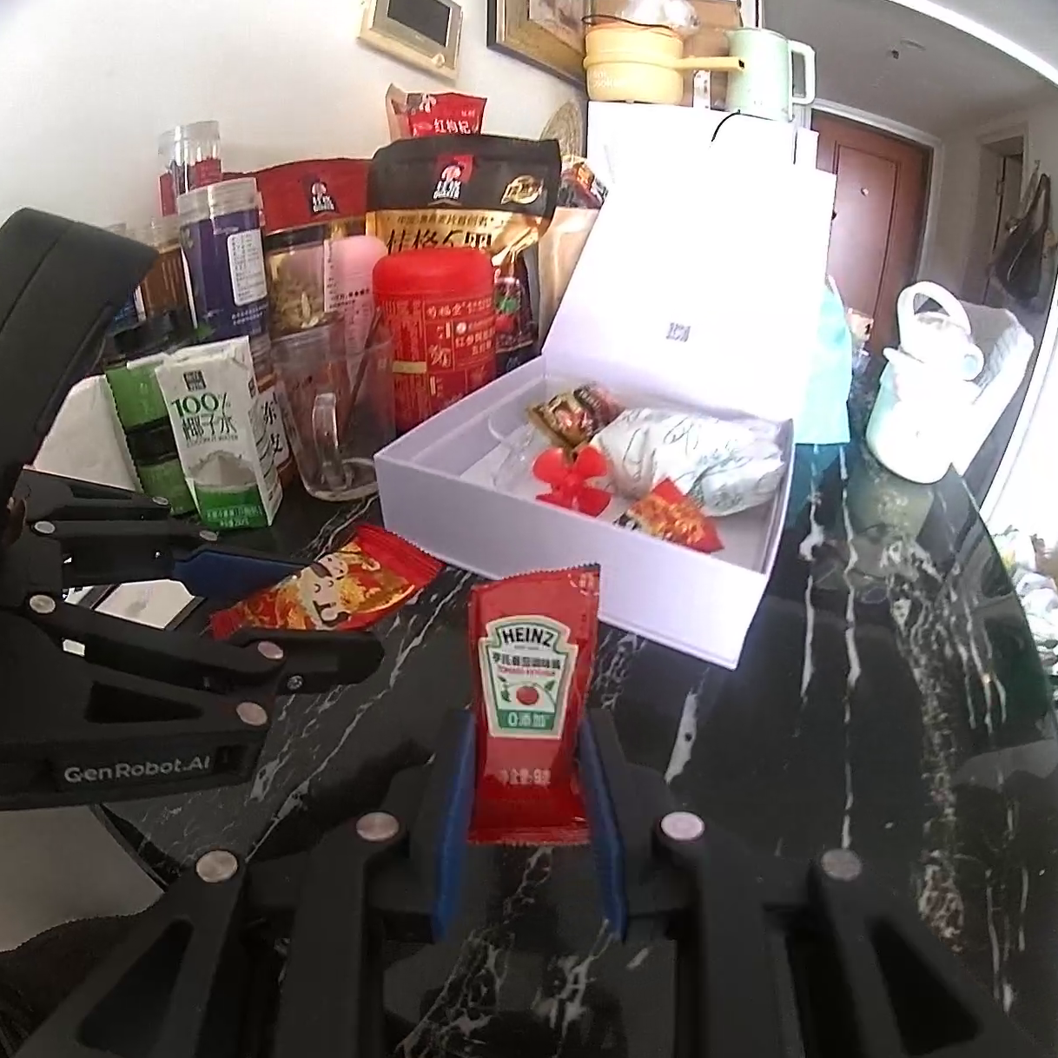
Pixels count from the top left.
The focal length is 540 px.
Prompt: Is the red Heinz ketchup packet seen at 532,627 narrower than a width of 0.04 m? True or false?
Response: True.

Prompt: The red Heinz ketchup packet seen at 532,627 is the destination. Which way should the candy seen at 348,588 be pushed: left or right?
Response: right

